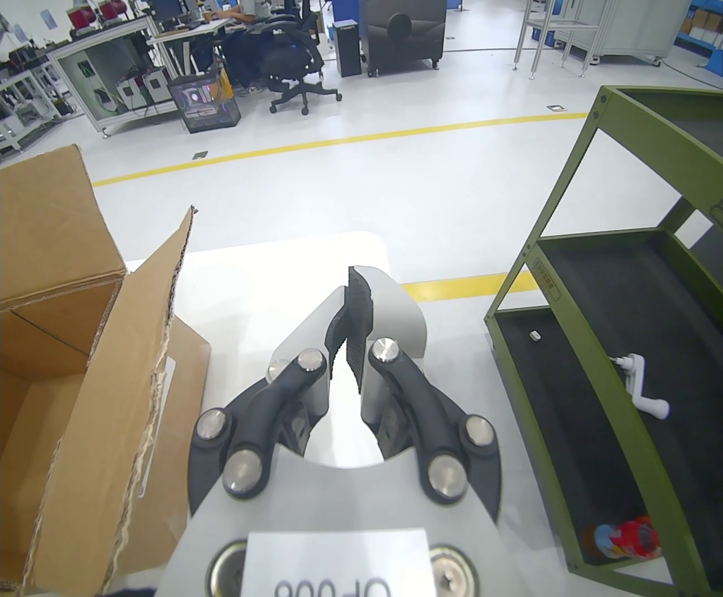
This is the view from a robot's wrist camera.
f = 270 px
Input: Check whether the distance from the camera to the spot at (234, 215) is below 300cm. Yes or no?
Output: Yes
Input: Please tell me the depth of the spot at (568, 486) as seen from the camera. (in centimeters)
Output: Around 58.5cm.
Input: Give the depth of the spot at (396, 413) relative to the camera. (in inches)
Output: It's roughly 3.2in from the lens.
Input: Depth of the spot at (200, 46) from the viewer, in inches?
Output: Roughly 87.6in from the viewpoint.
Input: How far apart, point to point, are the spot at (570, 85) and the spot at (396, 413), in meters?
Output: 3.453m
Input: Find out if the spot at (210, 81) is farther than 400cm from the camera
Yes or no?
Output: No
